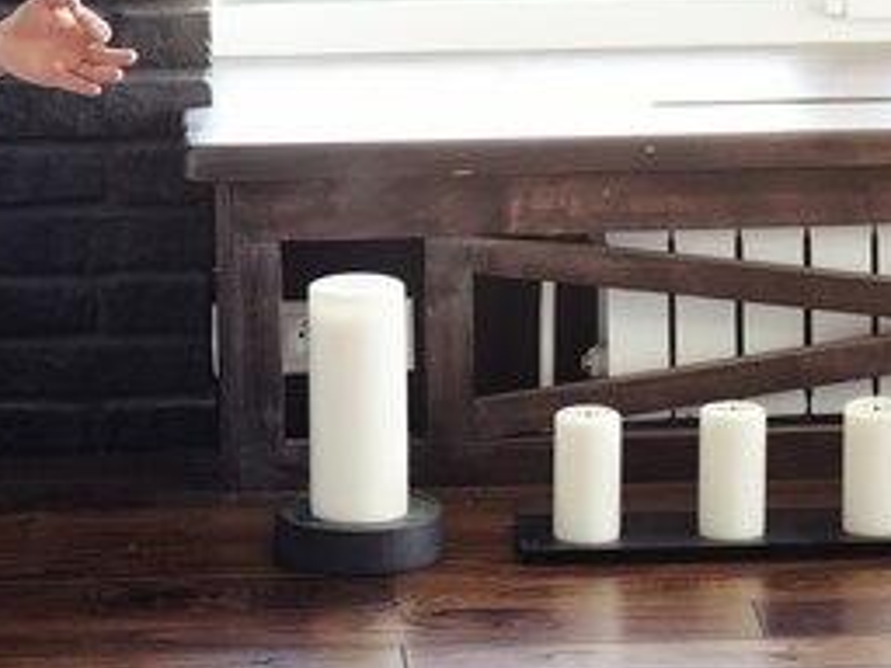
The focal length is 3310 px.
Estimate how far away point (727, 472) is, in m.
3.67
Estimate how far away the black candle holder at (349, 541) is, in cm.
365.4
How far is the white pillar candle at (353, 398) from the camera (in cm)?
367.0
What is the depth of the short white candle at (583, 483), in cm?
366.6
